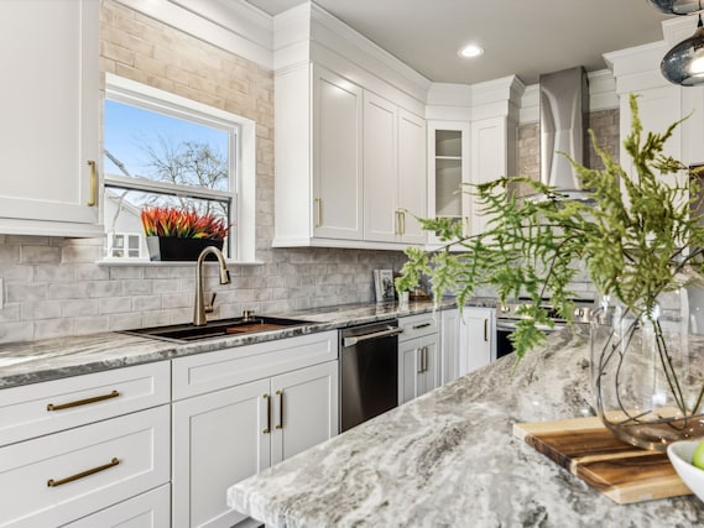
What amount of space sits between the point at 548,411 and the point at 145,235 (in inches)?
83.3

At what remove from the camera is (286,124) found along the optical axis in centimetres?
304

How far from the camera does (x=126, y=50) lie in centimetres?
234

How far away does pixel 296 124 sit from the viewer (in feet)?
9.80

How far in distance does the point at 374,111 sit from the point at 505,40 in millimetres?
1017

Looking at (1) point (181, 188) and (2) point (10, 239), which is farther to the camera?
(1) point (181, 188)

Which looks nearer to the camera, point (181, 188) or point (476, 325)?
point (181, 188)

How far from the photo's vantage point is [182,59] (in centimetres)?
259

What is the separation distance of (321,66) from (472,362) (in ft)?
7.84

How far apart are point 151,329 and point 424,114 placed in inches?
112

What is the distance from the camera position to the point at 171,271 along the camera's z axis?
8.28 ft

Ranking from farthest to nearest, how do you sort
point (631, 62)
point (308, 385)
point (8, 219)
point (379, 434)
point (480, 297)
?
1. point (480, 297)
2. point (631, 62)
3. point (308, 385)
4. point (8, 219)
5. point (379, 434)

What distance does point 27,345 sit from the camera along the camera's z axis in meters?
1.88

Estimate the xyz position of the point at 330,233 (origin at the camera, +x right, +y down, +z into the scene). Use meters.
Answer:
(-0.13, -0.19, 3.08)

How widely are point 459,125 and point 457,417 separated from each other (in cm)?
357

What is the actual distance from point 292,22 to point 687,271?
280cm

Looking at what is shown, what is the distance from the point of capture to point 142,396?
1739 mm

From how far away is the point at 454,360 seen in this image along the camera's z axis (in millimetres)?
3757

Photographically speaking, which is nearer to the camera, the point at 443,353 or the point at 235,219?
the point at 235,219

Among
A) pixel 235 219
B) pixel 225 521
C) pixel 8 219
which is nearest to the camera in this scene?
pixel 8 219

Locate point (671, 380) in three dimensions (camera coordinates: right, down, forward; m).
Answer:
(0.48, 0.18, 0.72)

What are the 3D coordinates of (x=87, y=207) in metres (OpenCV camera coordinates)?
(-1.00, -0.22, 1.88)

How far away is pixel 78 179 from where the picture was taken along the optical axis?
1846mm
